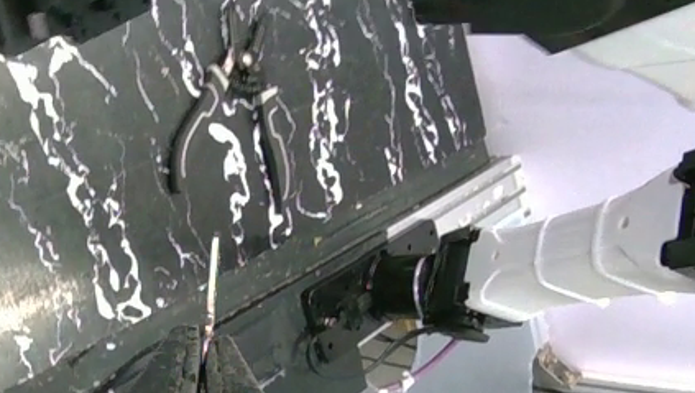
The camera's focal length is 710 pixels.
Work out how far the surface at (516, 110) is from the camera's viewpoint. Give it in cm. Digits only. 87.1
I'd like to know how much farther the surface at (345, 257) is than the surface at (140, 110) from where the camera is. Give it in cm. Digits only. 16.0
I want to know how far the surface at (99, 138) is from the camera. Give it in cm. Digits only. 48.0
